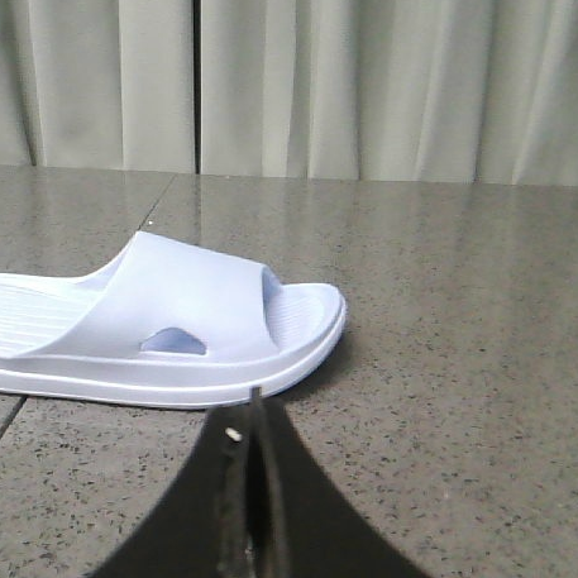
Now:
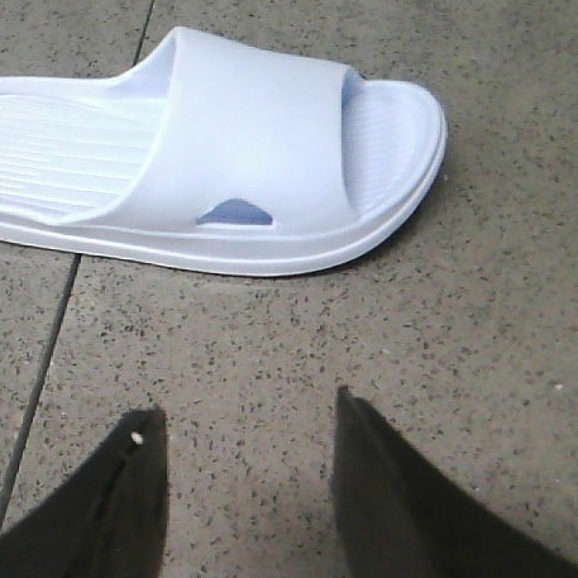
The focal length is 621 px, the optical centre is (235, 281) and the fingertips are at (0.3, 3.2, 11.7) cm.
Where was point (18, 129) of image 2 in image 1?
out of view
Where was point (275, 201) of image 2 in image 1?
[208, 331]
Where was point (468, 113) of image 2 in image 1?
[367, 320]
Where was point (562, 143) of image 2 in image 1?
[445, 337]
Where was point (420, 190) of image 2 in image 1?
[330, 337]
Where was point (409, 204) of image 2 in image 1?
[322, 346]
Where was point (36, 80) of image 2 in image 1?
[12, 276]
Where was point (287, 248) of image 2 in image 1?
[220, 374]
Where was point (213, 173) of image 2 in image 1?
[155, 307]
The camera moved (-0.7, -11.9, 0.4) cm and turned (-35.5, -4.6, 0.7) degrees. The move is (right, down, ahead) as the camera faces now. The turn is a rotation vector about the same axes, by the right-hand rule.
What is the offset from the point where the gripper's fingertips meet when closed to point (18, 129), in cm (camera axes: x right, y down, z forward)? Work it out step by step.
Same point in image 1: out of view, so can't triangulate
Depth ~ 28.9 cm
Right of the camera = (x - centre x) * depth / focal length = (18 - 235) * 28.9 / 621 = -10.1 cm
Down from the camera = (y - centre y) * depth / focal length = (129 - 281) * 28.9 / 621 = -7.1 cm
Offset = (right, down, depth) - fingertips = (-10.1, -7.1, 28.9) - (0.3, 3.2, 11.7) = (-10.4, -10.3, 17.2) cm
Between the fingers? no
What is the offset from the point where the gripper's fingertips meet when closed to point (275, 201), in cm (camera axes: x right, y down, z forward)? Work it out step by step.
Same point in image 1: (208, 331)
Lens distortion: small
With the camera's turn undone = (208, 331) rotated by (35.5, 4.6, -0.7) degrees = (257, -91)
Shift in y = -91 - 201 = -292 px
Pixels from centre = -91 - 281 = -372 px
Depth = (focal length * move down - pixels from centre * move ahead) / shift = (621 * (-11.9) - (-372) * 0.4) / (-292) = (-7389.9 - (-148.8)) / (-292) = -7241.1 / (-292) = 24.8 cm
Right of the camera = (x - centre x) * depth / focal length = (275 - 235) * 24.8 / 621 = 1.6 cm
Down from the camera = (y - centre y) * depth / focal length = (201 - 281) * 24.8 / 621 = -3.2 cm
Offset = (right, down, depth) - fingertips = (1.6, -3.2, 24.8) - (0.3, 3.2, 11.7) = (1.3, -6.4, 13.1) cm
Between the fingers? no
